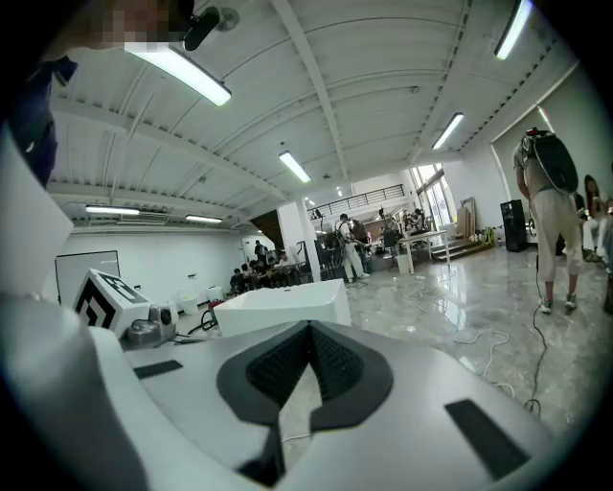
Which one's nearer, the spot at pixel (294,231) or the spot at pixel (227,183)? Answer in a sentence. Between the spot at pixel (294,231) and the spot at pixel (227,183), the one more in the foreground is the spot at pixel (227,183).
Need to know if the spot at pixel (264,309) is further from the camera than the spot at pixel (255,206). no
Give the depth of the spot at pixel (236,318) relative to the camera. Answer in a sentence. From the lens, the spot at pixel (236,318) is about 1.33 m away.
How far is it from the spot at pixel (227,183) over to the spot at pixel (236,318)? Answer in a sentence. The real-world distance between the spot at pixel (227,183) and the spot at pixel (236,318) is approximately 2.96 m.
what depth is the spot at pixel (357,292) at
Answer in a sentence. The distance between the lens and the spot at pixel (357,292) is 2.69 m.
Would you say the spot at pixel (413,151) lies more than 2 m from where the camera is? yes
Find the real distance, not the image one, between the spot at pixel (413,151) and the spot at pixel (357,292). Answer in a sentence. The estimated distance from the spot at pixel (357,292) to the spot at pixel (413,151) is 3.71 m.
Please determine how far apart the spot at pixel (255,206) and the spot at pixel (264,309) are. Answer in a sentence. The vector from the spot at pixel (255,206) to the spot at pixel (264,309) has a length of 4.09 m.
